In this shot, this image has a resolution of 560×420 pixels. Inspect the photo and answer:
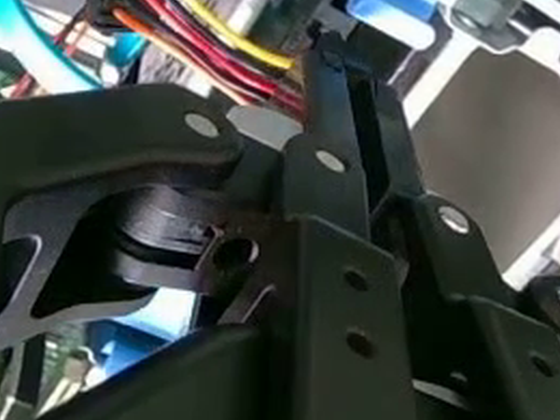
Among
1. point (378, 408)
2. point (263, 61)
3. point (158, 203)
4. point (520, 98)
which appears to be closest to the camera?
point (378, 408)

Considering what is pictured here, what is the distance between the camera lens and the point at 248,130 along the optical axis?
126mm

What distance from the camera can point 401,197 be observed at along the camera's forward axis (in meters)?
0.13

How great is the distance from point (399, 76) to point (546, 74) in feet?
0.25

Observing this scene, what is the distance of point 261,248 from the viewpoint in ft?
0.34

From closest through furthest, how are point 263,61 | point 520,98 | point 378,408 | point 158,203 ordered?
point 378,408, point 158,203, point 263,61, point 520,98

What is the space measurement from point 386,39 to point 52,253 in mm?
92

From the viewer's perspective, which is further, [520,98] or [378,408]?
[520,98]

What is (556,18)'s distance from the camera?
0.15 m

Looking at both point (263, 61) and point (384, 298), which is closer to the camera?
point (384, 298)

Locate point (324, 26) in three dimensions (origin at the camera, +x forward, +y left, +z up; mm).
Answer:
(166, -9, 36)

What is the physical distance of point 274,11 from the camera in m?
0.17

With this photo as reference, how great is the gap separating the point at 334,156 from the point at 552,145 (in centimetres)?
10.6

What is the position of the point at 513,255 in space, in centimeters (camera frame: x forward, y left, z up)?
(19.3, -5.3, -1.0)

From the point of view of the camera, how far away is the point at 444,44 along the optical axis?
16.9cm

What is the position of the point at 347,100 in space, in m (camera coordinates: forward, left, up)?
(0.145, -0.012, 0.019)

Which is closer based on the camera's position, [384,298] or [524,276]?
[384,298]

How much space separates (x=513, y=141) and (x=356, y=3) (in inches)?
3.92

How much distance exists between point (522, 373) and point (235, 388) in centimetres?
3.2

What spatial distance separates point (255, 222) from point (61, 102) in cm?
2.9

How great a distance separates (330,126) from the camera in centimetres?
13.4

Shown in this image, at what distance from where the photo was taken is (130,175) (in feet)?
0.33

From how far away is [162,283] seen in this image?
11.7 cm
